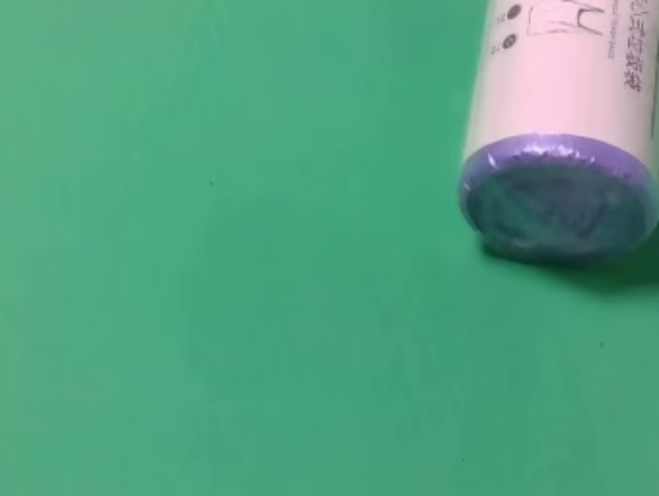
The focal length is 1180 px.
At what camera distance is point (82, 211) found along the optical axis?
0.401 metres

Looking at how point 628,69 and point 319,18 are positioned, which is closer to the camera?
point 628,69

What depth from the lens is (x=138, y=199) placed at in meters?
0.404

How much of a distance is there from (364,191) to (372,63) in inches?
2.21

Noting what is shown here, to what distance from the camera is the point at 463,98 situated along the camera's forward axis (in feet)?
1.392

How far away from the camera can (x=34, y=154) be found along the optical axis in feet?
1.355

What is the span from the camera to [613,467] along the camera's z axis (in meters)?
0.356

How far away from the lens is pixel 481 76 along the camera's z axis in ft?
1.251

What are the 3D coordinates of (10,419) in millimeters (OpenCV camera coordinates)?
(-97, 52, 365)

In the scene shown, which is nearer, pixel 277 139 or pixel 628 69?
pixel 628 69

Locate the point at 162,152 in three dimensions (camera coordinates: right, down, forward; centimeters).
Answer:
(-5.8, -3.3, 41.3)

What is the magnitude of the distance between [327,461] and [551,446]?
0.068 m

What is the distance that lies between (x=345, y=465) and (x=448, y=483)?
0.103ft

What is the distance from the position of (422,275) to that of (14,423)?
0.446ft

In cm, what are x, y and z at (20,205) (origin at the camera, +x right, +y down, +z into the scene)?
(-10.4, -1.5, 40.3)

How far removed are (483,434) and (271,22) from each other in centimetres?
17.7

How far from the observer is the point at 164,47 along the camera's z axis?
0.436m

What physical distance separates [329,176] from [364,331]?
61mm

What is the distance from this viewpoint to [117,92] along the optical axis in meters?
0.426

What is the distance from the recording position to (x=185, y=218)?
15.74 inches

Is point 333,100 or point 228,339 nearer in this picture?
point 228,339
